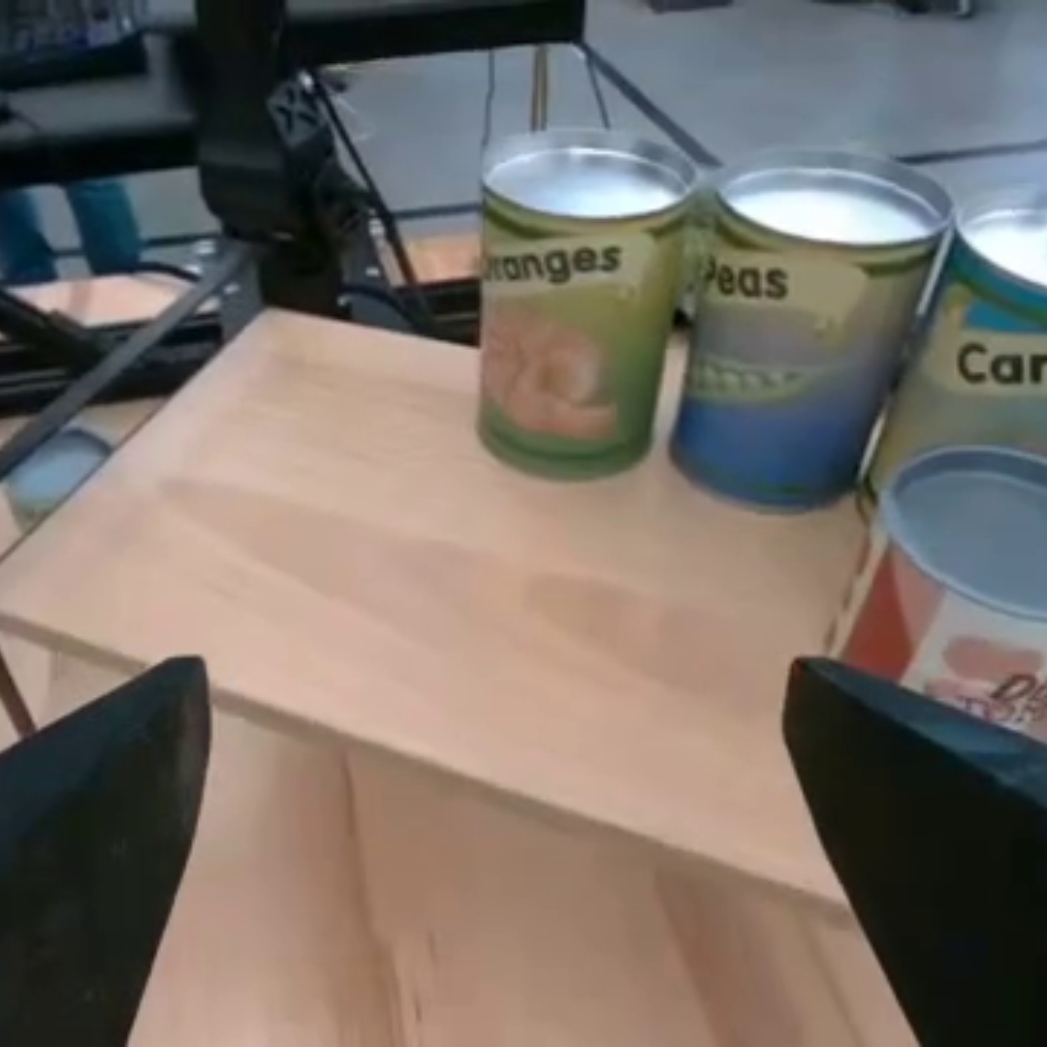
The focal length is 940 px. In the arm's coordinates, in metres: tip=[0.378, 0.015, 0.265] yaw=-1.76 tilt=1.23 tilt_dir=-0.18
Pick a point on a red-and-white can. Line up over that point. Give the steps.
Red-and-white can: pixel (1007, 583)
Going straight down, the gripper lands: below the image
Offset right in the image ≈ 0.124 m
Offset up in the image ≈ 0.089 m
Image right, in the arm's axes = (cos(yaw), sin(yaw)) = (cos(-1.76), sin(-1.76)) = (-0.188, -0.982)
Image up, in the arm's axes = (-sin(yaw), cos(yaw)) = (0.982, -0.188)
Move = offset right × image right + offset up × image up = 0.124 × (-0.188, -0.982) + 0.089 × (0.982, -0.188) = (0.064, -0.139) m
New position = tip + move = (0.378, 0.015) + (0.064, -0.139) = (0.442, -0.124) m
Distance to move = √(0.064² + (-0.139)²) = 0.153 m
Lined up to begin with (within 0.02 m)? 0.153 ≥ 0.02, so no
